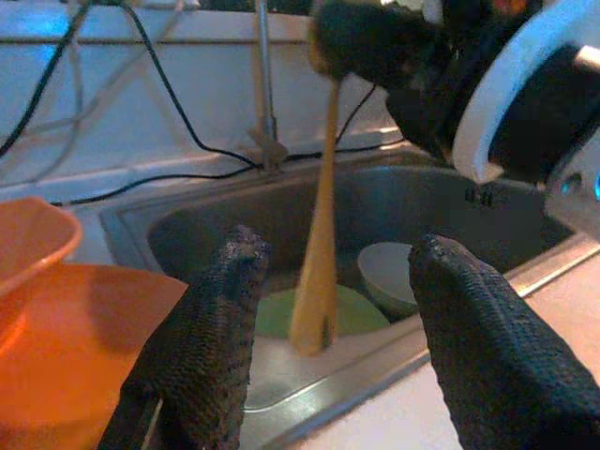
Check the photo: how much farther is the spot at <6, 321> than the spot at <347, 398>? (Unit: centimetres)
3.0
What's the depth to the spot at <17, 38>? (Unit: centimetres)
42.3
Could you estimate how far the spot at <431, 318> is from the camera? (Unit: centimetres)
8.7
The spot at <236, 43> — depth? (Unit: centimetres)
56.5
